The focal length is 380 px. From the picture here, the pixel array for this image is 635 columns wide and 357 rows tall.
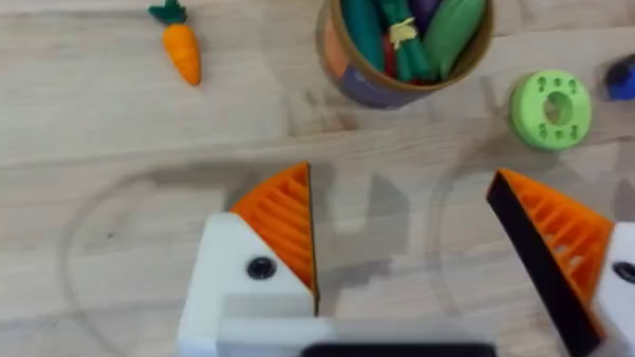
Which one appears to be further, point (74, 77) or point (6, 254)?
point (74, 77)

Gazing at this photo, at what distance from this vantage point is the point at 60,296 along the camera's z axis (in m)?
0.336

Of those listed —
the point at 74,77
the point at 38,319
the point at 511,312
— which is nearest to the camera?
the point at 38,319

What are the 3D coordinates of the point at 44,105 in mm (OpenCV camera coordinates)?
(-256, -69, 357)

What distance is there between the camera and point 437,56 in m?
0.347

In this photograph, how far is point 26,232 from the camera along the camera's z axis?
0.338 metres

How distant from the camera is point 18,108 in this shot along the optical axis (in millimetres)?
353

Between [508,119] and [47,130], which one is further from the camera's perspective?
[508,119]

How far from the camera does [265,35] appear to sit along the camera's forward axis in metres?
0.409

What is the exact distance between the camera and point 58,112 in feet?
1.177

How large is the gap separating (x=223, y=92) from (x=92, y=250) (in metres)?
0.194

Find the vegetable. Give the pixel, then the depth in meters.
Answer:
(179, 47), 0.370 meters

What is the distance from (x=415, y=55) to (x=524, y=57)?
0.646 feet

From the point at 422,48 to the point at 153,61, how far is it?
261 millimetres

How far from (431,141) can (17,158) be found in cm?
40.7

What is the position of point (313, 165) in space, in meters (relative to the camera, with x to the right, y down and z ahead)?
(-0.004, -0.014, 0.396)

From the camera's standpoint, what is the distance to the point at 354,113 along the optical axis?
413 mm

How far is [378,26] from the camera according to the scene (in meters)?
0.346
